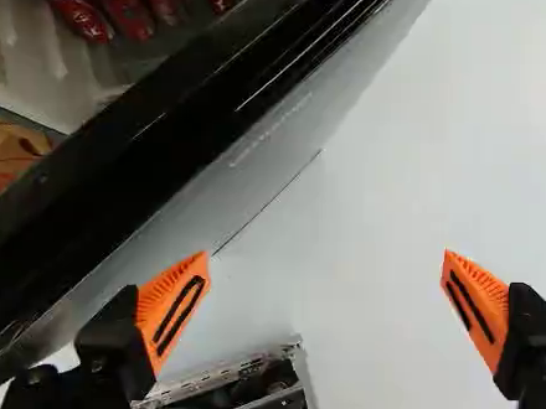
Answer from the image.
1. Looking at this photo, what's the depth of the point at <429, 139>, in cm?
The depth is 93.7 centimeters.
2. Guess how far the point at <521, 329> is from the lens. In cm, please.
The camera is 10.4 centimeters from the point at <521, 329>.
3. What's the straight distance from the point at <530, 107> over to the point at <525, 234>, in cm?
My estimate is 47.8 centimeters.
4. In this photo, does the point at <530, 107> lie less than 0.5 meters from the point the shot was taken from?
no
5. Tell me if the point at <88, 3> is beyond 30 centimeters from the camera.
yes
